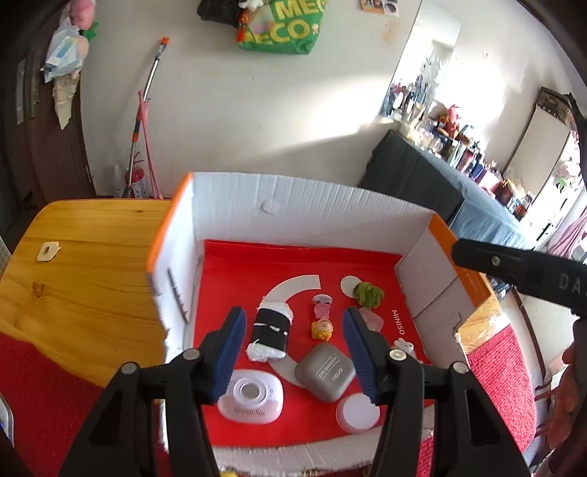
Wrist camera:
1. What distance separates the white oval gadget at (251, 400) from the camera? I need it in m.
0.139 metres
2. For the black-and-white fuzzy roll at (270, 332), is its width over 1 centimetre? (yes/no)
Yes
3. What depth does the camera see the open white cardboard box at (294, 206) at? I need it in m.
0.220 metres
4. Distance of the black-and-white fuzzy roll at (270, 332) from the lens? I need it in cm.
18.9 centimetres
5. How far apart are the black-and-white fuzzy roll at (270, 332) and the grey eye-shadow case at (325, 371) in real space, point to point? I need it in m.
0.059 metres
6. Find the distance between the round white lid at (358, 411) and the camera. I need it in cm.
15.8 centimetres
